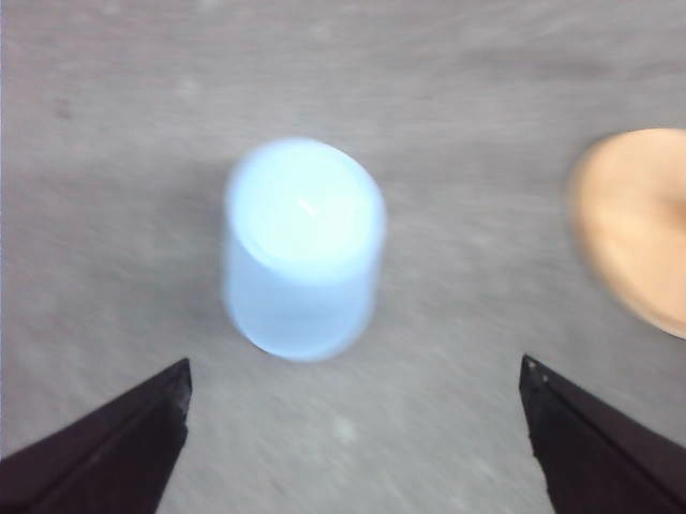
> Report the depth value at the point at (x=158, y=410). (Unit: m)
0.105 m.
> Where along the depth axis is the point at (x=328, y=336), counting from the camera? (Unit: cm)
25.1 cm.
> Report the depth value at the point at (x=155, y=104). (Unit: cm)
31.7 cm.
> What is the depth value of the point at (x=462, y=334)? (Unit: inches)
11.5 in.
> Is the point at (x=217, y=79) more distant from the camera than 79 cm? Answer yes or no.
No.
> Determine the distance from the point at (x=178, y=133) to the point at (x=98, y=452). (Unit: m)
0.263 m.
